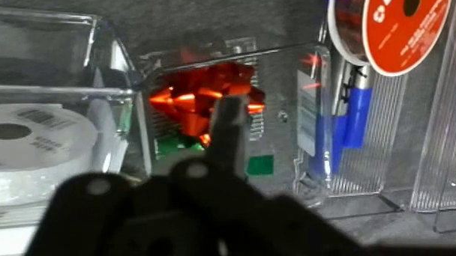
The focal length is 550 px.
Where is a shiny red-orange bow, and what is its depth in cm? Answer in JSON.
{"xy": [196, 87], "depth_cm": 32.5}
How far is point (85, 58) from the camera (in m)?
0.315
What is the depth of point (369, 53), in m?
0.364
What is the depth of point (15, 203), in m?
0.212
